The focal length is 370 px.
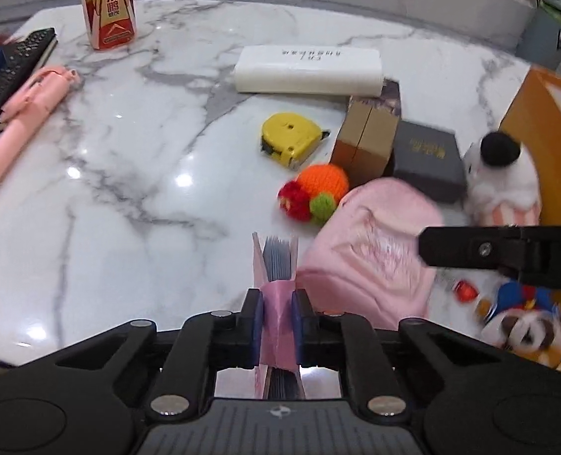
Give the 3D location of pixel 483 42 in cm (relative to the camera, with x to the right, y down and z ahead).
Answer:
(101.4, -90.9, 149.0)

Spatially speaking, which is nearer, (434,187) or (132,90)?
(434,187)

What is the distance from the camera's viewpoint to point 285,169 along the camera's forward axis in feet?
1.02

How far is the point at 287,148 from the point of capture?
11.89 inches

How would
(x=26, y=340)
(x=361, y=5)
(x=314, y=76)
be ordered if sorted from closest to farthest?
(x=26, y=340), (x=314, y=76), (x=361, y=5)

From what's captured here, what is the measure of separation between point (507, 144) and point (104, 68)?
0.42 metres

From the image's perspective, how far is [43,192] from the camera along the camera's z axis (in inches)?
10.77

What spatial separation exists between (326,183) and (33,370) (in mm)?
222

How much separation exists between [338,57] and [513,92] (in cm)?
32.0

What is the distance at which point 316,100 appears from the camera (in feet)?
1.21

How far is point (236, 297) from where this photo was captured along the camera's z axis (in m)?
0.24

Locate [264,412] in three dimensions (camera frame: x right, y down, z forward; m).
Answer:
(-0.003, 0.033, 0.061)

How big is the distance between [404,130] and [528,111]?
0.14 metres

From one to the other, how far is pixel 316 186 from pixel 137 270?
0.454 ft

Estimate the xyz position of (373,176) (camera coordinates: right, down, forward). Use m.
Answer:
(0.070, -0.038, 0.274)

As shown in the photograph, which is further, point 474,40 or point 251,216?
point 474,40

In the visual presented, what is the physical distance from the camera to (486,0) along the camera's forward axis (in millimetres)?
1325

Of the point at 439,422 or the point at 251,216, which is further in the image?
the point at 251,216

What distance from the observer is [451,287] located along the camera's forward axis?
265mm

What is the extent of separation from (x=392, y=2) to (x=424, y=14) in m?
0.17

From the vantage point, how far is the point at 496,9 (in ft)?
4.43

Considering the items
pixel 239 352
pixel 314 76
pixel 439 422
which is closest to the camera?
pixel 439 422

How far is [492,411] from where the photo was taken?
55 millimetres
